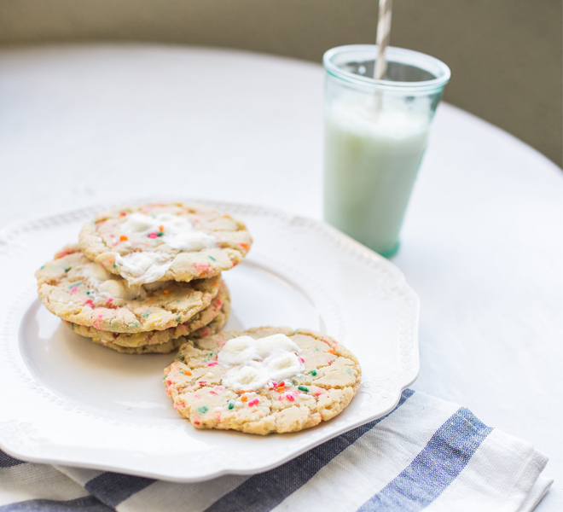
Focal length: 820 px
The Euclidean distance from the glass of milk at (376, 138) to the glass rim at (392, 58) measures 7.0 centimetres.
Based on the photo, the length of the glass of milk at (376, 138) is estimated at 11.9 centimetres.
Based on the photo, the length of the stack of cookie at (147, 276) is estimated at 11.2 centimetres.
In real life, the glass rim is about 7.9 centimetres long.
